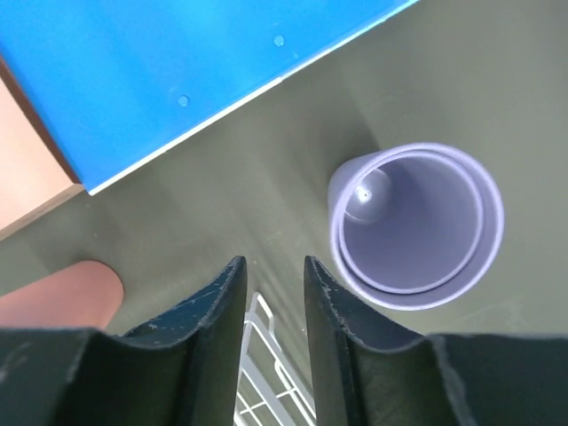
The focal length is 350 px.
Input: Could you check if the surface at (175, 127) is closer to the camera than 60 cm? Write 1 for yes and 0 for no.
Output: 1
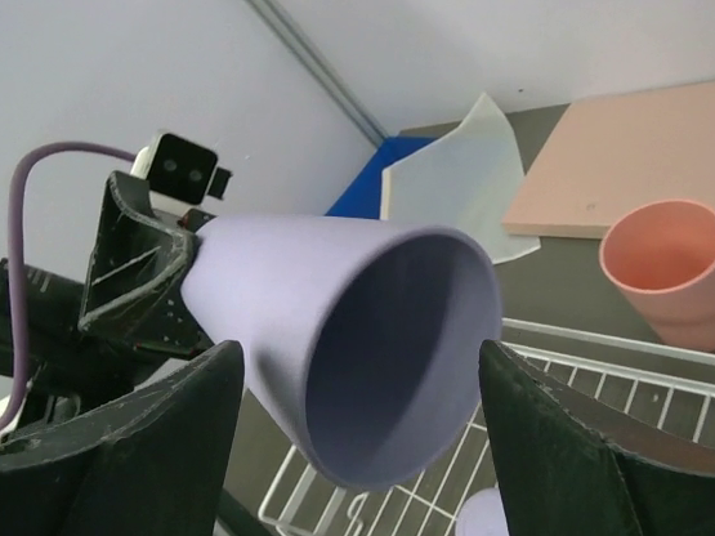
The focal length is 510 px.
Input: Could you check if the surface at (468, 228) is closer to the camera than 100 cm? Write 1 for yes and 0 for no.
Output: 1
